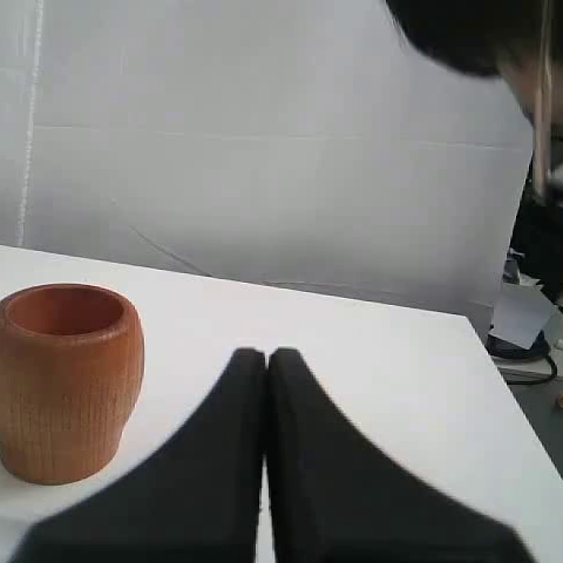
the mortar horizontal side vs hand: Left
